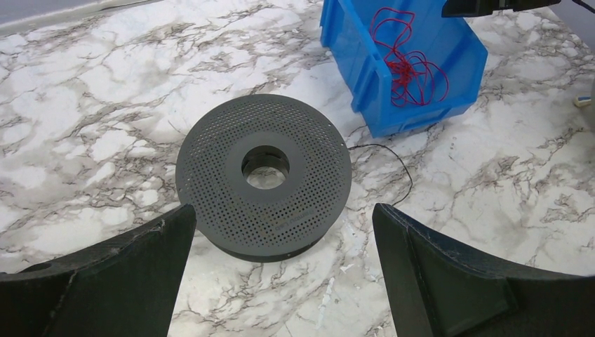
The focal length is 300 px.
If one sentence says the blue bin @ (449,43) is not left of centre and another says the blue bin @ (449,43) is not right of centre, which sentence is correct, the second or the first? The first
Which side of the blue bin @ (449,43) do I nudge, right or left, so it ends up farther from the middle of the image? Left
